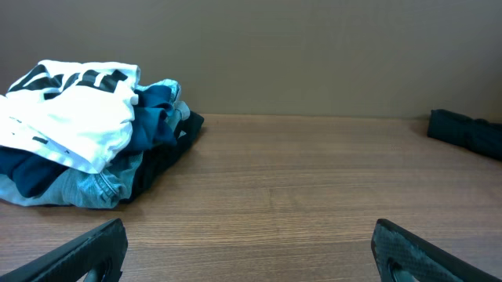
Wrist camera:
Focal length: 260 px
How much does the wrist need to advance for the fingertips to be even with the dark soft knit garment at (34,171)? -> Around 6.7 inches to go.
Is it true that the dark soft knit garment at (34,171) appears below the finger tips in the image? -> No.
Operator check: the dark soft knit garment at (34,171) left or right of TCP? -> Left!
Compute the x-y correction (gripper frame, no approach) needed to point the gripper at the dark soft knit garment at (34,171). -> Shift 9.7 inches left and 3.3 inches down.
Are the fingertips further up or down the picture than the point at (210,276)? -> The fingertips are further up in the picture.
